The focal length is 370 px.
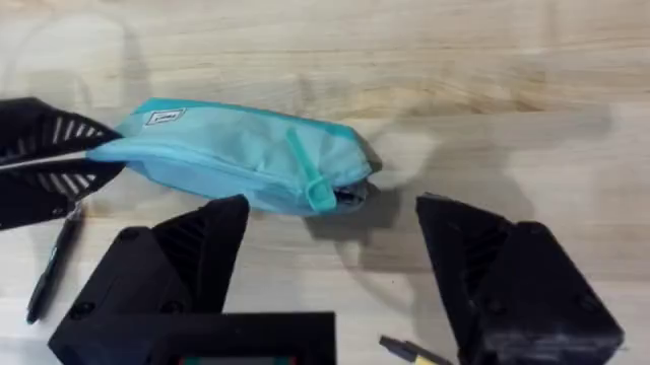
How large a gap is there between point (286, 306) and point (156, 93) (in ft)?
0.807

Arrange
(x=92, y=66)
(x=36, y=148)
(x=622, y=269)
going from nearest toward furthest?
(x=36, y=148) < (x=622, y=269) < (x=92, y=66)

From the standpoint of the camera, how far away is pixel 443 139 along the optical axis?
0.316m

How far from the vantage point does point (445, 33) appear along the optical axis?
1.026 feet

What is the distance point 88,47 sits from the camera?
0.386 metres

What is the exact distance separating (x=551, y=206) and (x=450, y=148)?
92 mm

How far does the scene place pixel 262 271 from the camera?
1.163 feet

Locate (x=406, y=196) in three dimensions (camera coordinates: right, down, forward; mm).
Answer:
(67, 17, 324)

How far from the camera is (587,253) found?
0.297 m

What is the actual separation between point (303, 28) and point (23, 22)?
1.034ft

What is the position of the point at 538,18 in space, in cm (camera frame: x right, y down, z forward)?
(16.8, -12.8, 29.8)

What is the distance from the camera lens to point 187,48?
363 millimetres

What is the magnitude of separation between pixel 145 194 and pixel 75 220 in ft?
0.288

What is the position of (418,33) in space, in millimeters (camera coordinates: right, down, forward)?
(76, -123, 317)

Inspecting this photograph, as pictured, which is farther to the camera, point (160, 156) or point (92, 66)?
point (92, 66)

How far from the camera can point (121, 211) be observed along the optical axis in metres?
0.384

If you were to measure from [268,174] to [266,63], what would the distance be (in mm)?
141

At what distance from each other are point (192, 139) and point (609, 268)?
33.7cm

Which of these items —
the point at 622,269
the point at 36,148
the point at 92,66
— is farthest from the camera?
the point at 92,66

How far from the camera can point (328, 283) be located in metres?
0.342

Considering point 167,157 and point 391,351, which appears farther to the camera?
point 391,351

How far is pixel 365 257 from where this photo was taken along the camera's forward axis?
334mm

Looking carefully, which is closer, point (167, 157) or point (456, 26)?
point (167, 157)
